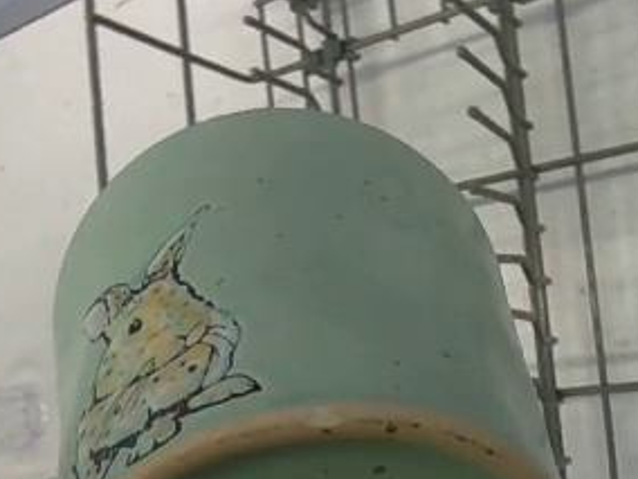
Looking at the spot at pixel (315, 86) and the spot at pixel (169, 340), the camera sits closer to the spot at pixel (169, 340).
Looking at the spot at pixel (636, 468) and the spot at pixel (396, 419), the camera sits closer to the spot at pixel (396, 419).
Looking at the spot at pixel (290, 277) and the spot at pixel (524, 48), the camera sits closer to the spot at pixel (290, 277).
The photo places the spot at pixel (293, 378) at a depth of 10.1 centimetres.
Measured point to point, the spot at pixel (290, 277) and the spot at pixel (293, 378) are 2.0 centimetres apart.
